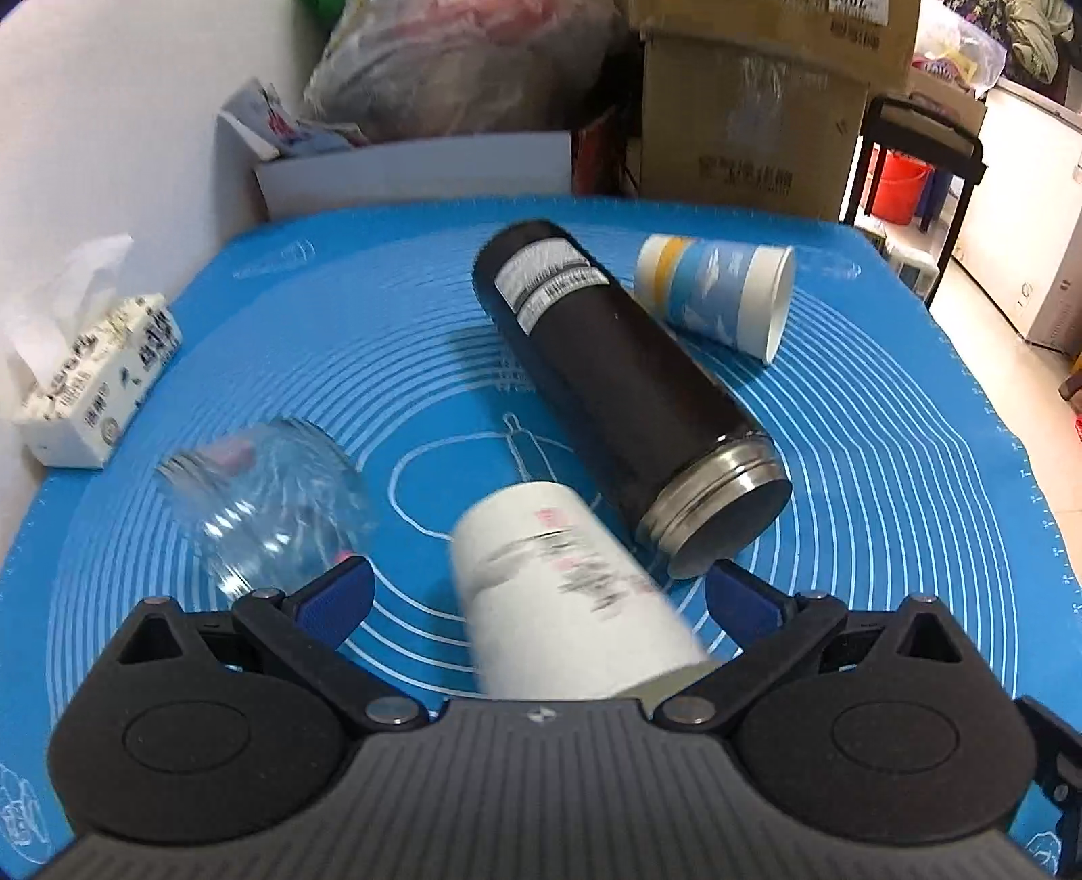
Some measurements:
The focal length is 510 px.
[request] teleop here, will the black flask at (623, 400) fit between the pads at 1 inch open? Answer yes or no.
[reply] no
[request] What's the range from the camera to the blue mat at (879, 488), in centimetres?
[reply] 21.5 centimetres
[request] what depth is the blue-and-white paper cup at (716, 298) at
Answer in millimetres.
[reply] 253 millimetres
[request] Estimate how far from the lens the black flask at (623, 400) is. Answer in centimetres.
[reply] 18.1 centimetres
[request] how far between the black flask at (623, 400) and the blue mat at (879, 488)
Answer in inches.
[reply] 6.0 inches
